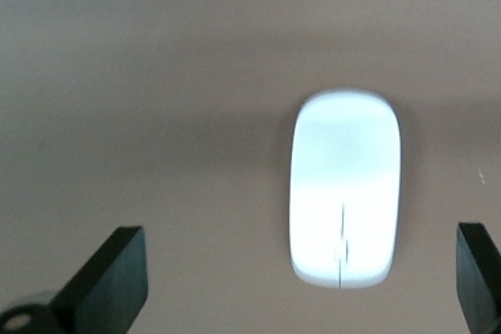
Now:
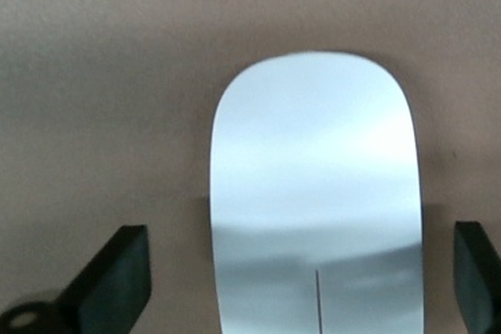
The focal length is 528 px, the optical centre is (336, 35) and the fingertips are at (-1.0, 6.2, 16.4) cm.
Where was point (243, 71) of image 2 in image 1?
[309, 99]
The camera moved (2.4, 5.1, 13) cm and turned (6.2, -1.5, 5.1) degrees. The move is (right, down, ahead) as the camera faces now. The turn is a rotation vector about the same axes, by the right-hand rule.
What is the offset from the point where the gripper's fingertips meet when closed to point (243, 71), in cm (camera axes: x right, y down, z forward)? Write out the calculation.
Match in image 1: (309, 99)
Lens distortion: small
Corrected for the turn = (309, 99) rotated by (-6.2, 1.5, -5.1) degrees = (331, 159)
Parallax in x = 331 − 243 = 88 px
Pixels from centre = 331 − 336 = -5 px
Depth = (focal length × move right − pixels from centre × move ahead) ÷ parallax = (528 × 2.4 − (-5) × 13) ÷ 88 = (1267.2 − (-65)) ÷ 88 = 1332.2 ÷ 88 = 15.1 cm
Right of the camera = (x − centre x) × depth ÷ focal length = (243 − 336) × 15.1 ÷ 528 = -2.7 cm
Down from the camera = (y − centre y) × depth ÷ focal length = (71 − 35) × 15.1 ÷ 528 = 1.0 cm
From the fingertips = (right, down, depth) − fingertips = (-2.7, 1.0, 15.1) − (-1.0, 6.2, 16.4) = (-1.7, -5.2, -1.3) cm
Would closing now pinch that exact spot? no
